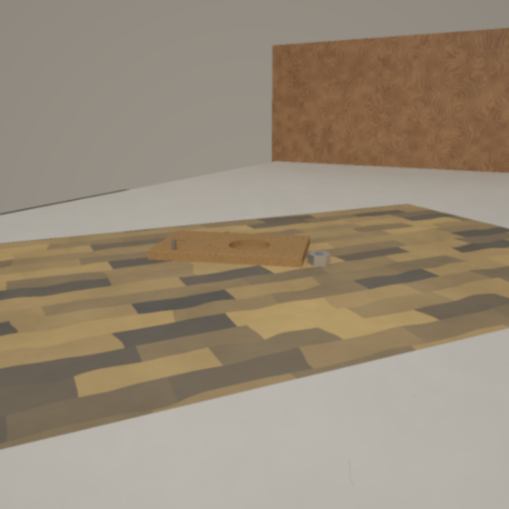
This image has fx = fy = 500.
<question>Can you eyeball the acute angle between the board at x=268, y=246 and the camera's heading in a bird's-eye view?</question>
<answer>79 deg</answer>
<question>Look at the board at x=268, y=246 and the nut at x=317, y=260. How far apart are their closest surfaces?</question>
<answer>4mm</answer>
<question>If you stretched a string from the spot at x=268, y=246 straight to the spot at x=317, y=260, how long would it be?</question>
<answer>70mm</answer>
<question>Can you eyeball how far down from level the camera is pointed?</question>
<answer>16 deg</answer>
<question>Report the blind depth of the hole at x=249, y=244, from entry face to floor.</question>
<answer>7mm</answer>
